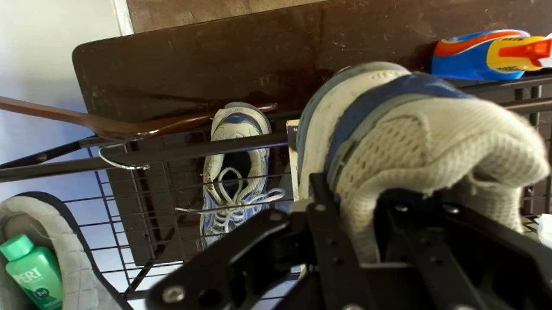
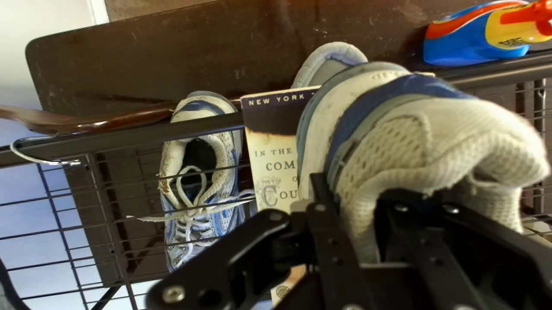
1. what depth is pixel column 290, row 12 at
526 millimeters
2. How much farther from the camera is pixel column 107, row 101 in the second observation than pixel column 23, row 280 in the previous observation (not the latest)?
254 millimeters
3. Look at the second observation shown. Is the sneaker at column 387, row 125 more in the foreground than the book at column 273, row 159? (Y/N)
Y
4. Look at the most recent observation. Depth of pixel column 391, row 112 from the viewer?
115 millimeters
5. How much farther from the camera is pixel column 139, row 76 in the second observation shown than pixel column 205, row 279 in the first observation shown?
457 millimeters
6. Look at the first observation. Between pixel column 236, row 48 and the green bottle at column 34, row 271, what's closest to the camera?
the green bottle at column 34, row 271
